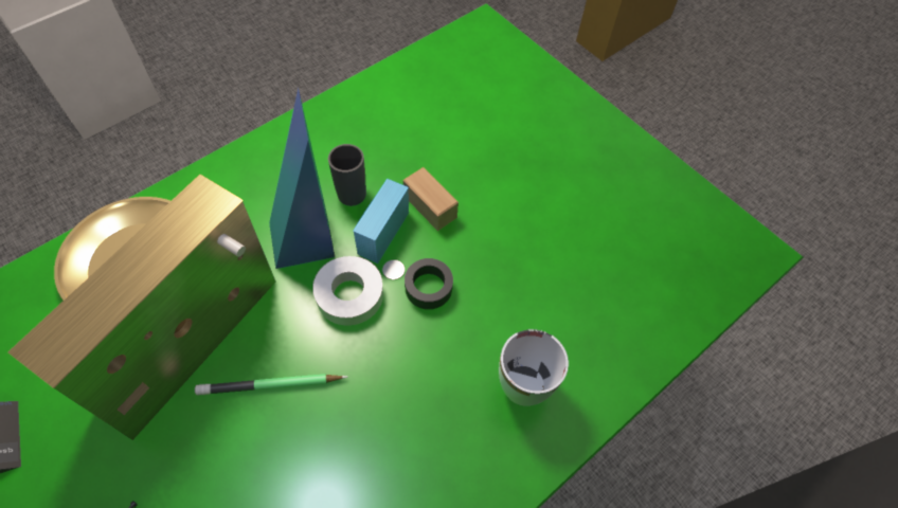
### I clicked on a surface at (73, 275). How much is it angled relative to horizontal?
About 27°.

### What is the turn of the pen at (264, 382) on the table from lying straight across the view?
About 6°.

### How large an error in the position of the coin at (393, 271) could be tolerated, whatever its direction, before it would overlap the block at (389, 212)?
About 0.7 centimeters.

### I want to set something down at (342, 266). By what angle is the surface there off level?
About 1°.

